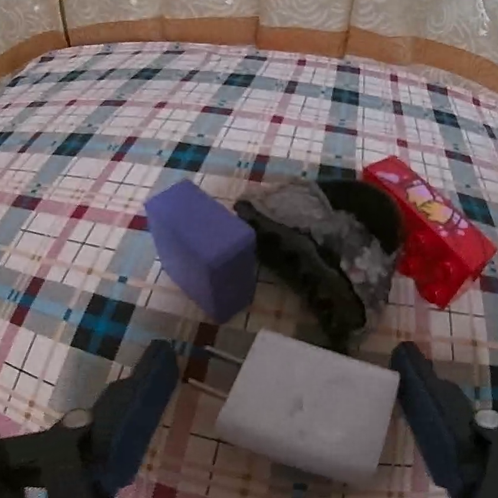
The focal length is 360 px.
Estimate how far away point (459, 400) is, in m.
0.078
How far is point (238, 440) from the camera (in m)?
0.093
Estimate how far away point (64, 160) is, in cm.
18.8
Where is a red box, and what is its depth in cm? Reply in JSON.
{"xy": [445, 253], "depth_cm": 12.5}
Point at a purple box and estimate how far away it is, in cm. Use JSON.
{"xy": [206, 248], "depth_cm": 10.6}
